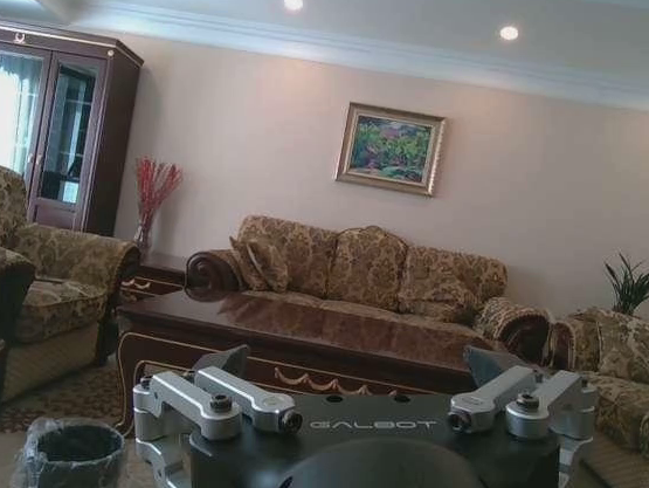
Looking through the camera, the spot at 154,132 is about 12 feet away.
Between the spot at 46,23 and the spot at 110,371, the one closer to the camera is the spot at 110,371.
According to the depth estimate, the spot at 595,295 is 11 feet from the camera.
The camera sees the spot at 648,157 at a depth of 11 feet.
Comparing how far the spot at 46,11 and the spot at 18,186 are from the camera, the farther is the spot at 46,11.
